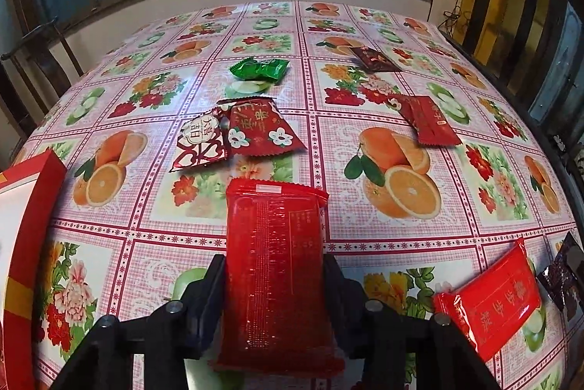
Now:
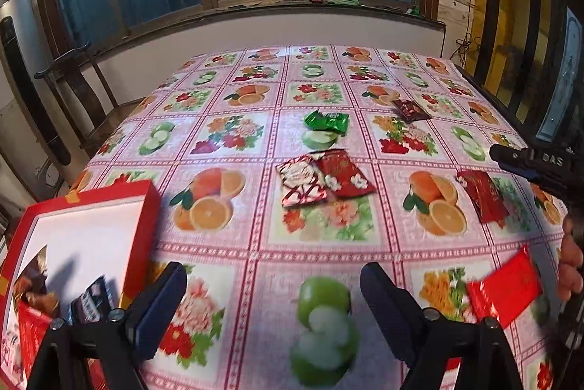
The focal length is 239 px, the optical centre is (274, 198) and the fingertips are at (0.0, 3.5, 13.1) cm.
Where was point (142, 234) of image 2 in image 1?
[34, 212]
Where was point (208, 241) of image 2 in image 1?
[95, 216]
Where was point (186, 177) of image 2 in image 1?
[96, 144]
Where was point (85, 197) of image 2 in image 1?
[9, 176]
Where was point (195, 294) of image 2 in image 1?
[75, 279]
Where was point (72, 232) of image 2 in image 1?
[3, 213]
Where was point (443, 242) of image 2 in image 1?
[401, 228]
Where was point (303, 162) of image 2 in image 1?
[211, 114]
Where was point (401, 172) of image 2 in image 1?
[349, 128]
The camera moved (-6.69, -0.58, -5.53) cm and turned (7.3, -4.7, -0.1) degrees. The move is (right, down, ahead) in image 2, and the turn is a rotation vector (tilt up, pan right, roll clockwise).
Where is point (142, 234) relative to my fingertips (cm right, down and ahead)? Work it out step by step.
Same point in image 1: (34, 212)
Lens distortion: too large to triangulate
Depth ≈ 18.7 cm
Right of the camera ≈ -11.7 cm
Down from the camera ≈ 3.3 cm
From the fingertips = (right, down, depth) - fingertips = (-11.7, 3.3, 18.7) - (0.0, 3.5, 13.1) = (-11.7, -0.2, 5.6) cm
Between the fingers? no
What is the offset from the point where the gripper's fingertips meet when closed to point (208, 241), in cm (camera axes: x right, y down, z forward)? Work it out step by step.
Same point in image 1: (95, 216)
Lens distortion: too large to triangulate
Depth ≈ 20.9 cm
Right of the camera ≈ -6.0 cm
Down from the camera ≈ 3.9 cm
From the fingertips = (right, down, depth) - fingertips = (-6.0, 3.9, 20.9) - (0.0, 3.5, 13.1) = (-6.0, 0.4, 7.8) cm
Between the fingers? no
